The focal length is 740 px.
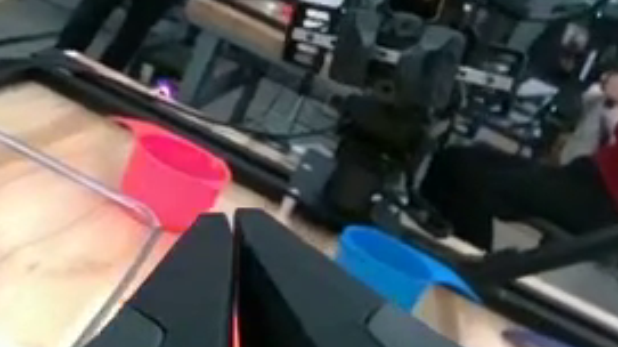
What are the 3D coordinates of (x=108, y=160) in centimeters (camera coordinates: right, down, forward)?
(-18.4, -1.1, 66.2)

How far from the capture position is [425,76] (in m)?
0.584

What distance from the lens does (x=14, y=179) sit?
543 millimetres

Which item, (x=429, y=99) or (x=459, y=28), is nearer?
(x=429, y=99)

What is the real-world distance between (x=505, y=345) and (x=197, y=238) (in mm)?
662

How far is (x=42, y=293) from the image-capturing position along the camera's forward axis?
16.96 inches

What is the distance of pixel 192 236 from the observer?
0.095 meters

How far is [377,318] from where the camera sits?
0.075m

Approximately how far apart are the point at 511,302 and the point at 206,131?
35.7 cm

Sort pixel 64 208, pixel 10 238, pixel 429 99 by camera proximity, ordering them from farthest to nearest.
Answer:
pixel 429 99 > pixel 64 208 > pixel 10 238

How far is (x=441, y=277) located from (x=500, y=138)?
2121mm

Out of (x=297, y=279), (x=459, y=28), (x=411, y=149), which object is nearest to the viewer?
(x=297, y=279)

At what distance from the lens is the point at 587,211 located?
2481 millimetres

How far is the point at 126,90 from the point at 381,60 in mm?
356

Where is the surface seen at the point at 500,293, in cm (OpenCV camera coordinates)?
(18.5, 11.7, 79.8)

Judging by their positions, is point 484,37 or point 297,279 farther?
point 484,37

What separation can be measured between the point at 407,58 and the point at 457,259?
0.293 meters

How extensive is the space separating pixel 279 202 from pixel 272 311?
699mm

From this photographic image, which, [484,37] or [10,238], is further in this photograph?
[484,37]

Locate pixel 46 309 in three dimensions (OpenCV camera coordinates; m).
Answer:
(-0.153, 0.080, 0.420)

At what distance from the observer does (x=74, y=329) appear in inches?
16.34

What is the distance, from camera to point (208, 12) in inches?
74.83

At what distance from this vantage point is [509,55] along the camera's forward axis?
610 millimetres
